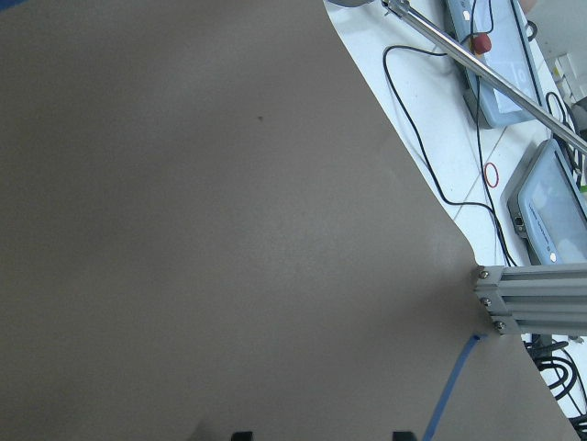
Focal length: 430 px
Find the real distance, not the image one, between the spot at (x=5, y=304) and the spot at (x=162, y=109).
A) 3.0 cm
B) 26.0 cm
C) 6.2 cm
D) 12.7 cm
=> D
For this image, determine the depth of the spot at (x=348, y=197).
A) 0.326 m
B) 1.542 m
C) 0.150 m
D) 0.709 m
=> A
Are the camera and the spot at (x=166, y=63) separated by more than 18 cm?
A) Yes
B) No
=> A
